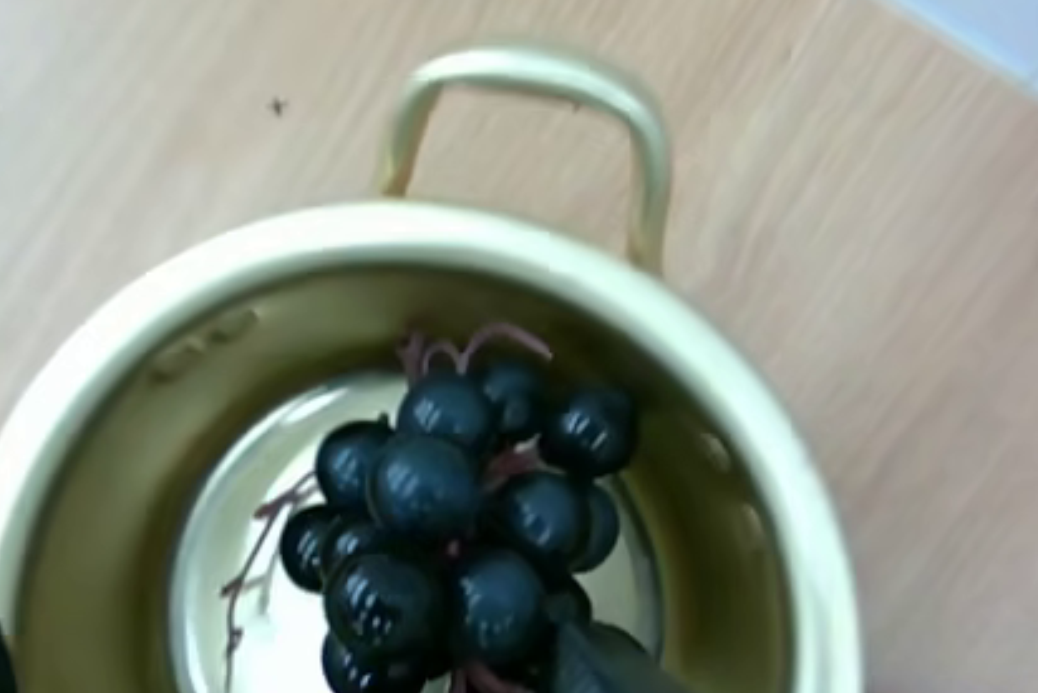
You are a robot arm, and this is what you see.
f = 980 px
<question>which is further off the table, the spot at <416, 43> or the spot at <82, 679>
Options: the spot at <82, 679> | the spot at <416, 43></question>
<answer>the spot at <82, 679></answer>
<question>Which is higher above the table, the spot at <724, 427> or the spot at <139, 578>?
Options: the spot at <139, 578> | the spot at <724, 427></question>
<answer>the spot at <724, 427></answer>
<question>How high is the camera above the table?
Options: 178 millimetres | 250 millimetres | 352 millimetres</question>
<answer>250 millimetres</answer>
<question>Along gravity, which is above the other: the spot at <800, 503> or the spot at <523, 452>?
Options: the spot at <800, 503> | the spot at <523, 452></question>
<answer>the spot at <800, 503></answer>
